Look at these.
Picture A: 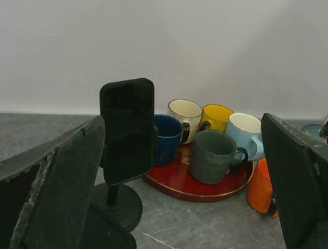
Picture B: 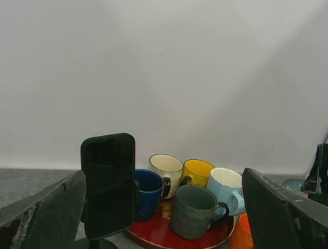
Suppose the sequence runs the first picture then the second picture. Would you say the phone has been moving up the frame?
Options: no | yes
no
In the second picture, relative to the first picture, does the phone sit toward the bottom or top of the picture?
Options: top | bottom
bottom
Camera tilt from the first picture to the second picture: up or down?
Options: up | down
up
